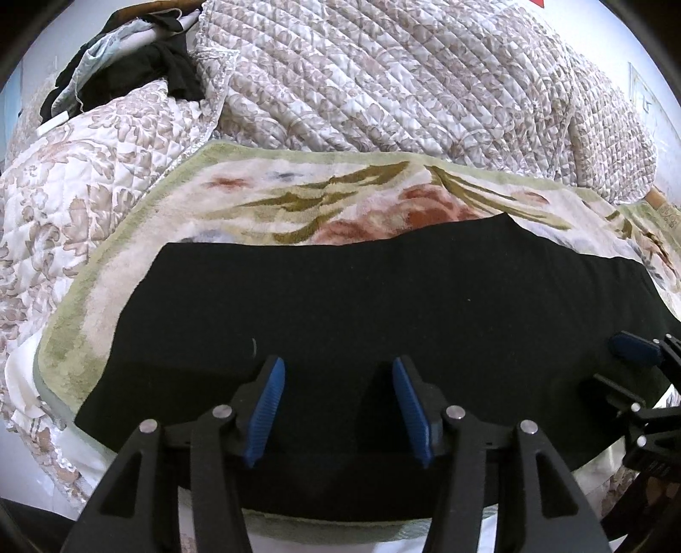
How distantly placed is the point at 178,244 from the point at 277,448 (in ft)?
0.552

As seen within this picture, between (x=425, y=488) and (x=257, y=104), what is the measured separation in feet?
1.811

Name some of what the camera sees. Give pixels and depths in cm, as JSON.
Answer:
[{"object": "black pants", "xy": [362, 306], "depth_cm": 14.9}]

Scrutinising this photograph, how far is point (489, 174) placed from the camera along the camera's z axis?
0.404 m

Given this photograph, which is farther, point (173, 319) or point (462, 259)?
point (462, 259)

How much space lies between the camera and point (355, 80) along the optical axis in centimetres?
37.0

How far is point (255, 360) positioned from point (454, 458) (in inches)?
3.99

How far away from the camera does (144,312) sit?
5.35 inches

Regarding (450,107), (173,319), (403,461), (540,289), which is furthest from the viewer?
(450,107)

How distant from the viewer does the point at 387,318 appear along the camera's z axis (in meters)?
0.144

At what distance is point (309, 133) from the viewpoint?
41.8 cm

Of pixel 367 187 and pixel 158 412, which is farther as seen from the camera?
pixel 367 187

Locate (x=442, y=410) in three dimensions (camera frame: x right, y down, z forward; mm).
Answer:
(34, 38, 73)

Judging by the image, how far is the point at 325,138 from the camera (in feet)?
1.389

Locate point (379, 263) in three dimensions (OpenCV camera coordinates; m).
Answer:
(0.029, -0.020, 0.177)

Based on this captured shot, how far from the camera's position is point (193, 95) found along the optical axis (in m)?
0.337

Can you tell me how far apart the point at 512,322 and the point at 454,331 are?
4.6 cm

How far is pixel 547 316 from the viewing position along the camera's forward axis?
144mm
